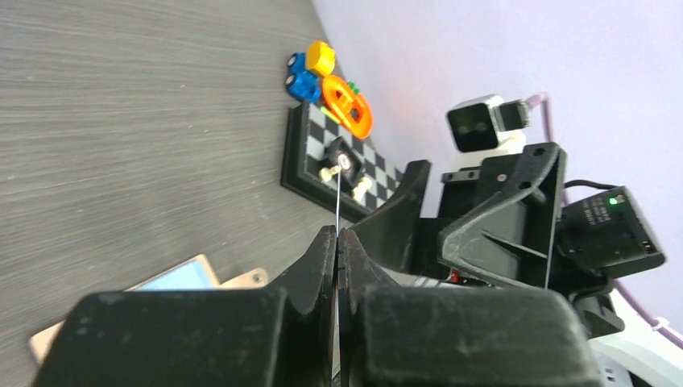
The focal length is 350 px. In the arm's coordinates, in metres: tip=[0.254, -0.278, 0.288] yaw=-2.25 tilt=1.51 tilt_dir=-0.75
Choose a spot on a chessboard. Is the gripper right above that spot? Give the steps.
Chessboard: at (314, 129)
Going straight down, the gripper lands at: (103, 334)
Error right in the picture ≈ 0.180 m
Error up in the picture ≈ 0.345 m
Picture right, in the arm's axes = (cos(yaw), sin(yaw)) = (cos(-2.25), sin(-2.25)) = (-0.628, -0.778)
Picture up, in the arm's axes = (-sin(yaw), cos(yaw)) = (0.778, -0.628)
Move = error right · picture right + error up · picture up = 0.180 · (-0.628, -0.778) + 0.345 · (0.778, -0.628) = (0.155, -0.357) m
New position = tip + move = (0.254, -0.278) + (0.155, -0.357) = (0.409, -0.635) m
Length of the move = √(0.155² + (-0.357)²) = 0.389 m
Lined up (within 0.02 m)? 0.389 ≥ 0.02, so no
